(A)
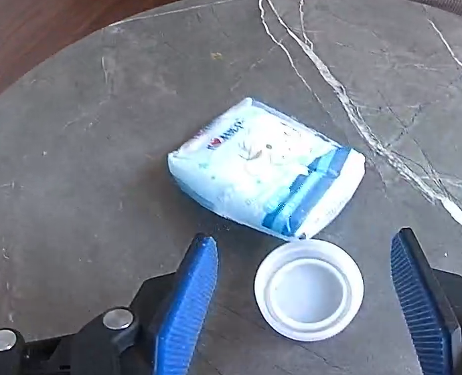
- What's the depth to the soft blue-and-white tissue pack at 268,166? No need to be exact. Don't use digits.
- sixteen centimetres
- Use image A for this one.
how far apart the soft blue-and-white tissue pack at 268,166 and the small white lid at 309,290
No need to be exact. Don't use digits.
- five centimetres
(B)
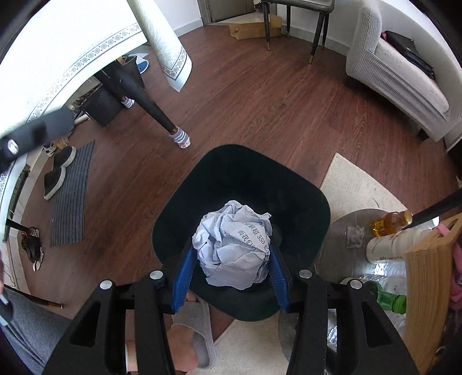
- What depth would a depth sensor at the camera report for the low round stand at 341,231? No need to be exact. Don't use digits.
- thirty-five centimetres
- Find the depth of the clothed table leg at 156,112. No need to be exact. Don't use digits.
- forty-five centimetres
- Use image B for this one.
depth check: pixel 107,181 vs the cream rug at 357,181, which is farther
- pixel 107,181
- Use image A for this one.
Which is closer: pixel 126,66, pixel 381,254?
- pixel 381,254
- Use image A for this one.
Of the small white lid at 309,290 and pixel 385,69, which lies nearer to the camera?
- the small white lid at 309,290
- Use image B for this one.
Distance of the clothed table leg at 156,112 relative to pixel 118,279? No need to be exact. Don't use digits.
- fifty-eight centimetres
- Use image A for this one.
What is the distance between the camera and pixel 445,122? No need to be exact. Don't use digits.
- twenty centimetres
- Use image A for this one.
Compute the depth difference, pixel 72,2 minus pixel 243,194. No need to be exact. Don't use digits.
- one hundred twenty-six centimetres
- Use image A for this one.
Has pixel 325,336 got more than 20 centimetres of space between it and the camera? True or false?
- false
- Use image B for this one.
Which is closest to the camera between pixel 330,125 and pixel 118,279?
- pixel 118,279
